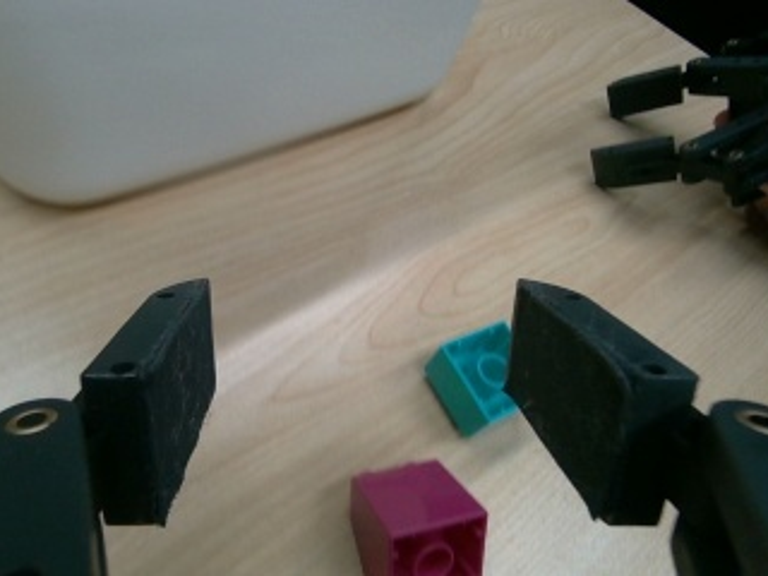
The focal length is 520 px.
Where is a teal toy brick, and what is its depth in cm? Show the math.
Position in the image: (466, 368)
Opposite edges: (460, 338), (502, 417)
Span in pixels = sqrt((502 - 460)**2 + (417 - 338)**2) = 89 px
Physical span ~ 3.1 cm
Distance = focal length * physical span / span in pixels = 520 * 3.1 / 89 = 18.1 cm
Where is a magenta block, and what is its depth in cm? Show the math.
Position in the image: (418, 522)
Opposite edges: (351, 518), (486, 518)
Span in pixels = 486 - 351 = 135 px
Physical span ~ 4.1 cm
Distance = focal length * physical span / span in pixels = 520 * 4.1 / 135 = 15.8 cm
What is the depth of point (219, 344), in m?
0.196
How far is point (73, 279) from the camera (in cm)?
19.8
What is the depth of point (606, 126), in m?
0.339
